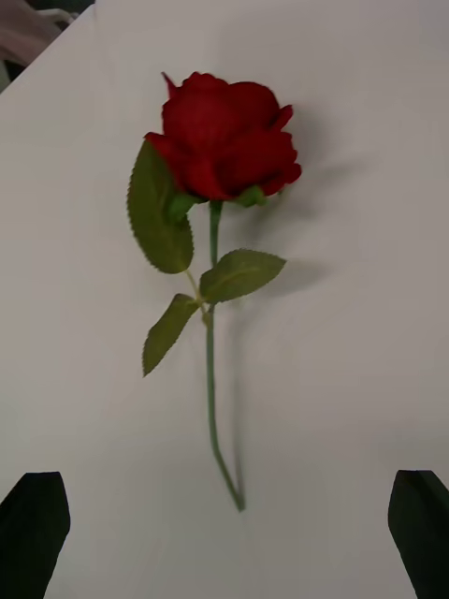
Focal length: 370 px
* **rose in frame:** True.
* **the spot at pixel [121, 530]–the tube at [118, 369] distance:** No tube in this image.
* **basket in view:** False.
